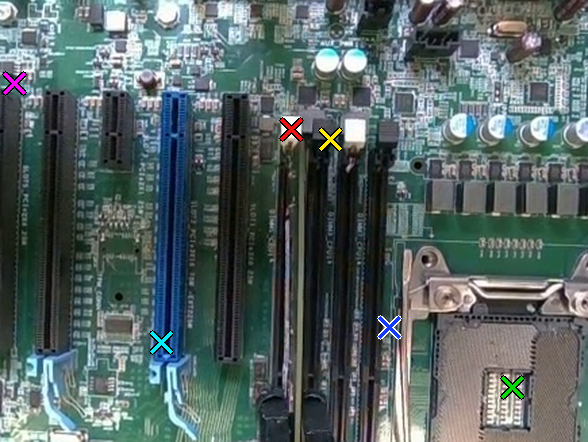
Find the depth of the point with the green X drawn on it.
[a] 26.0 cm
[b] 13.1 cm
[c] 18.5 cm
c
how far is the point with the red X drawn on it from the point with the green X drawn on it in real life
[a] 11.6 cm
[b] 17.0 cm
a
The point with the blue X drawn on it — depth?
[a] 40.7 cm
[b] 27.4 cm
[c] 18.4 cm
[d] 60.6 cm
c
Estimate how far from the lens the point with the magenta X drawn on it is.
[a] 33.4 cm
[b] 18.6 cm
b
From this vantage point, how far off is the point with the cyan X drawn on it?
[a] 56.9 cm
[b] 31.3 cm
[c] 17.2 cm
c
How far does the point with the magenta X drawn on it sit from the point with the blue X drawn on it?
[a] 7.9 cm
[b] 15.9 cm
b
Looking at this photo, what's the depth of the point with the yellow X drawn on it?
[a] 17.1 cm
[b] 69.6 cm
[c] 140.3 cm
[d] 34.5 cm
a
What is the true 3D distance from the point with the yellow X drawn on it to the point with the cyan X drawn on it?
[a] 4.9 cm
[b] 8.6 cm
b
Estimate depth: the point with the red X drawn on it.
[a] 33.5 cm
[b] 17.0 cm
b
